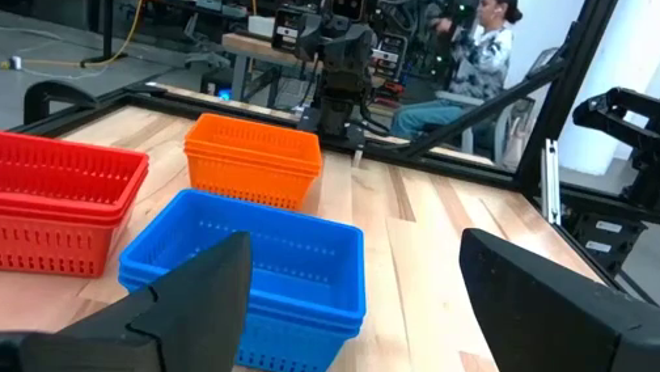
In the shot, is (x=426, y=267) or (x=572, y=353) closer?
(x=572, y=353)

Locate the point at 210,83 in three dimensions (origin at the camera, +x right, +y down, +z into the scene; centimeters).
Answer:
(-83.6, -71.6, 291.1)

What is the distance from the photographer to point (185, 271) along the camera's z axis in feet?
0.262

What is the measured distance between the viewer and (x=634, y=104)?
0.776 metres

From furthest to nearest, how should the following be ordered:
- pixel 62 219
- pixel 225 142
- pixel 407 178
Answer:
pixel 407 178 > pixel 225 142 > pixel 62 219

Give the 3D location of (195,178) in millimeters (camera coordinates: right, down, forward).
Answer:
(-156, -8, 487)

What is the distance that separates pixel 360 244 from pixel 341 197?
0.258 m

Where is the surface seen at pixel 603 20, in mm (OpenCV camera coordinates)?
(451, -274, 701)

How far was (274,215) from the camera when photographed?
0.361 metres

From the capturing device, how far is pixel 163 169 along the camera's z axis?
541 mm

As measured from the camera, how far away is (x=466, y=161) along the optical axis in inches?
33.62

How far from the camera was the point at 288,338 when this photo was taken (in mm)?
274

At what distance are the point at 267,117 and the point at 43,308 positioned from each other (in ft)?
1.905

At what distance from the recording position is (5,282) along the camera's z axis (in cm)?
30.5

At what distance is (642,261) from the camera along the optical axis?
8.702ft

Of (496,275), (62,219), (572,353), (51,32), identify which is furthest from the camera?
(51,32)

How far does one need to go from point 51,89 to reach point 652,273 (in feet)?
10.060

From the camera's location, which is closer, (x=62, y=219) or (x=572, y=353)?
(x=572, y=353)

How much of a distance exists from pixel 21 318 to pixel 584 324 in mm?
334

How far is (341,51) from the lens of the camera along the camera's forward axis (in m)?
0.539

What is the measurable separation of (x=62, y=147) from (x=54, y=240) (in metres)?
0.115

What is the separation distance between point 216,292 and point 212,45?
440.1cm

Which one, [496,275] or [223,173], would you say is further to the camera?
[223,173]
